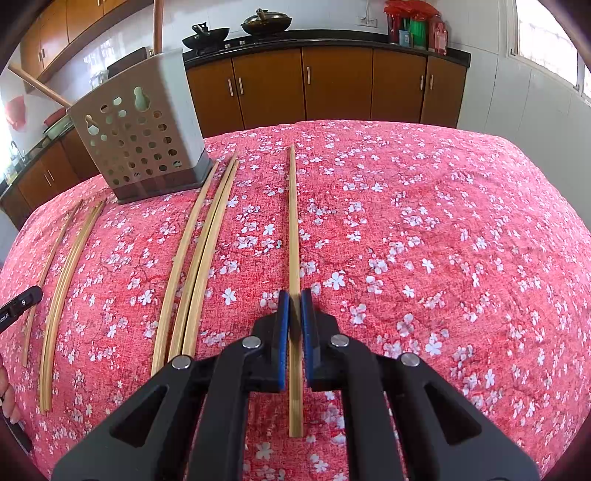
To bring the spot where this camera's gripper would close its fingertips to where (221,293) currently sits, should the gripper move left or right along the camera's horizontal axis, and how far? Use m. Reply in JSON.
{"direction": "left", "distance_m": 0.048}

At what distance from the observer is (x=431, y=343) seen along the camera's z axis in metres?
0.102

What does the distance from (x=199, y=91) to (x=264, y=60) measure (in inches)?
16.24

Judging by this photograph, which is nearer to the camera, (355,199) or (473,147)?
(355,199)

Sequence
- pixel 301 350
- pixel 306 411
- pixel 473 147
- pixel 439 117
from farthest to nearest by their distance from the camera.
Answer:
1. pixel 439 117
2. pixel 473 147
3. pixel 301 350
4. pixel 306 411

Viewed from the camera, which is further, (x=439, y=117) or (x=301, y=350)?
(x=439, y=117)

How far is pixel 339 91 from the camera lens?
3.661 feet

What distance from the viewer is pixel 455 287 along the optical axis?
12.1 cm

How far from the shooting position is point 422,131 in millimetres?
288

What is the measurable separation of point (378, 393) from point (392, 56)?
1.524 metres

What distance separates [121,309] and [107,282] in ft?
0.125

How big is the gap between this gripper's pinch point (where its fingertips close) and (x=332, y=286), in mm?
23

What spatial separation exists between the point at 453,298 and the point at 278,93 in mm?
1336

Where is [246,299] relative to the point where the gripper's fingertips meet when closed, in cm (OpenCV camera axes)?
(-3.1, -0.1, 0.3)

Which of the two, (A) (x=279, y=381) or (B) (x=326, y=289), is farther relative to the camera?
(B) (x=326, y=289)

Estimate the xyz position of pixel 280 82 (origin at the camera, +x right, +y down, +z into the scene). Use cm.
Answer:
(-8.3, -88.2, 105.7)

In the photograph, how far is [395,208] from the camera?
6.97 inches

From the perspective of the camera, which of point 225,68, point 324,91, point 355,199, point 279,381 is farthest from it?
point 324,91

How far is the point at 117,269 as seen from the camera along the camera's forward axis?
0.152 meters

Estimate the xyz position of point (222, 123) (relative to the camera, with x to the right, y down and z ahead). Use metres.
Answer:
(-0.438, -0.709, 1.203)

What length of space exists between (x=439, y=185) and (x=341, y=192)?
0.110 meters

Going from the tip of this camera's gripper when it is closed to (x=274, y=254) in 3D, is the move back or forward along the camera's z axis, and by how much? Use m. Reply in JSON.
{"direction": "forward", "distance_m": 0.025}

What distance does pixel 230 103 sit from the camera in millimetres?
1117

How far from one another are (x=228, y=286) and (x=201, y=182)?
0.430 feet

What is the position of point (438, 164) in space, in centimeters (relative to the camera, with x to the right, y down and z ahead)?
(17.1, -9.0, 22.3)

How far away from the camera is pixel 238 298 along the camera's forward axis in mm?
134

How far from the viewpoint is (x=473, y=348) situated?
92mm
